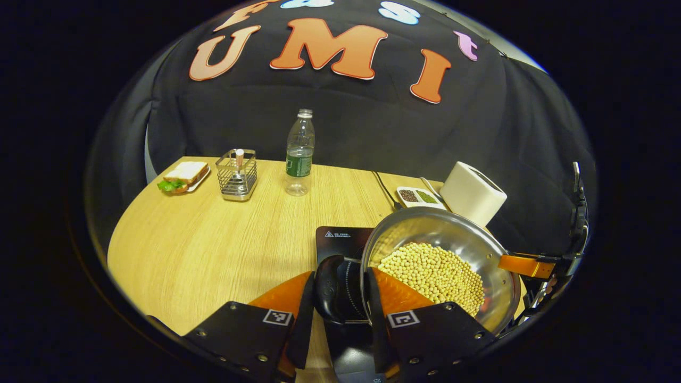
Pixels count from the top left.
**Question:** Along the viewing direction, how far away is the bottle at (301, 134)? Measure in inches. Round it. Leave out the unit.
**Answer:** 14

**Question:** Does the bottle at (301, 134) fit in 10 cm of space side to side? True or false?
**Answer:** True.

